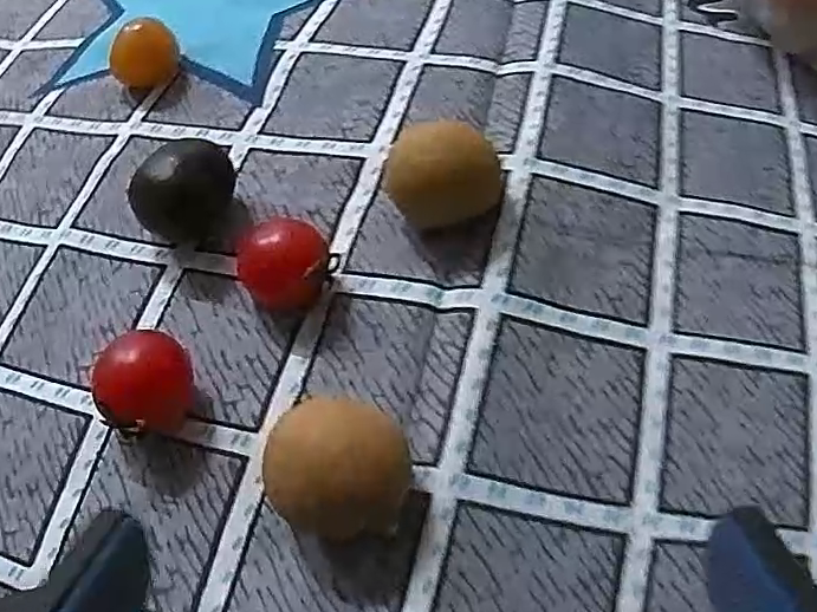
With respect to the dark fruit seen at 183,186, does the tan round fruit seen at 335,462 appear down or up in the frame? Return JSON.
Answer:
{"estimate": "down"}
In this wrist-camera shot, is the dark fruit seen at 183,186 to the right or the left of the tan round fruit seen at 335,462? Return JSON.
Answer:
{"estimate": "left"}
Is the width of the tan round fruit seen at 335,462 smaller than 0.53 inches? Return JSON.
Answer:
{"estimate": false}
